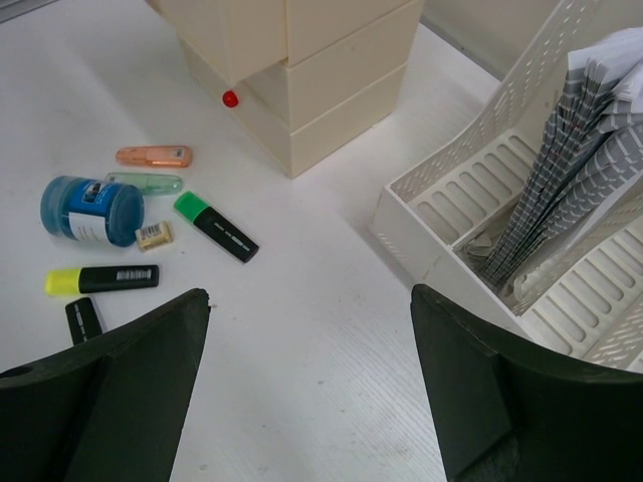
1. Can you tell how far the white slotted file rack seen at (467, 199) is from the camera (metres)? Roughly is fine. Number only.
0.47
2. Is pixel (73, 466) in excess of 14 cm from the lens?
No
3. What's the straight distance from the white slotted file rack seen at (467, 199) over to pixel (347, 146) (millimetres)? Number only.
158
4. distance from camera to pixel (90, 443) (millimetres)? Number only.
74
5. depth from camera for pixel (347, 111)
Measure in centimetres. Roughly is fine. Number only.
43
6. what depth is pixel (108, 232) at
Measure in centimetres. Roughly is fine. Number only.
38
